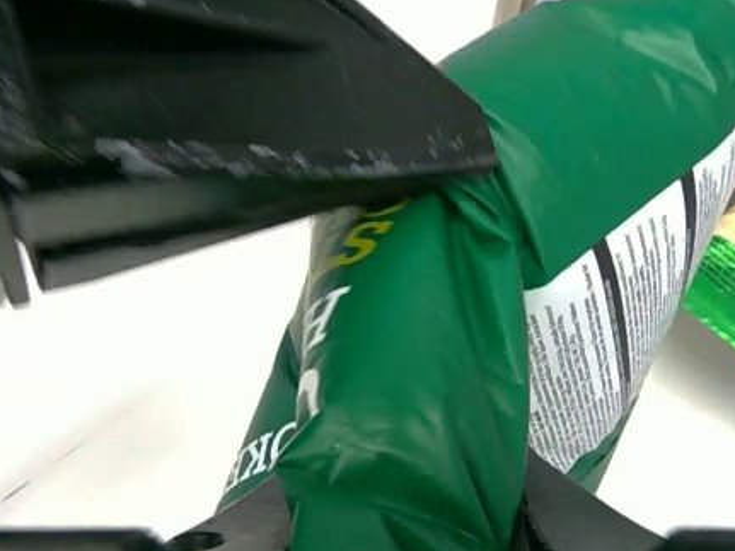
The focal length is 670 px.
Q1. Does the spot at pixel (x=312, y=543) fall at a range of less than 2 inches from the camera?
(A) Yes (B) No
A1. (B) No

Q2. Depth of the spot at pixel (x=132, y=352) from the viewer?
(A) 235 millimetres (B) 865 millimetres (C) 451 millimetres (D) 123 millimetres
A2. (C) 451 millimetres

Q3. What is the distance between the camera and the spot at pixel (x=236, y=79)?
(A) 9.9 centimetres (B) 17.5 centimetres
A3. (A) 9.9 centimetres

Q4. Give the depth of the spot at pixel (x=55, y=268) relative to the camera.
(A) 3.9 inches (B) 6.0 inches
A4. (A) 3.9 inches

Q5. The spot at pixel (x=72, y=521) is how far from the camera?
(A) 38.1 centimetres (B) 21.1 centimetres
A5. (A) 38.1 centimetres

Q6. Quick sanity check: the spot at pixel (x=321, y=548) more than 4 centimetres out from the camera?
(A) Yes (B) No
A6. (A) Yes

